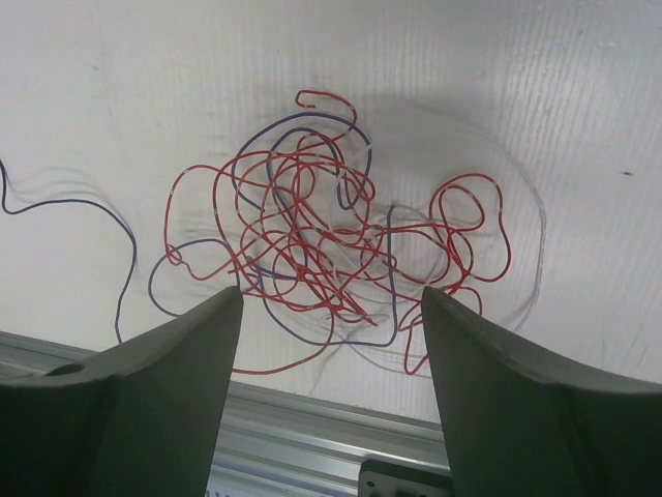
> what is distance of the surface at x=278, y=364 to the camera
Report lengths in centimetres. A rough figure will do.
approximately 30 centimetres
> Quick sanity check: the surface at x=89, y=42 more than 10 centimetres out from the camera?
yes
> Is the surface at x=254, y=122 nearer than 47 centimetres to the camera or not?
yes
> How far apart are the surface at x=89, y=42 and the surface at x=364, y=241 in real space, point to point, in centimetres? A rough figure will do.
approximately 20 centimetres
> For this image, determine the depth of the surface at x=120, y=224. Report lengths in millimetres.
approximately 282 millimetres
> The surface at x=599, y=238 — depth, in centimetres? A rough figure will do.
approximately 21 centimetres
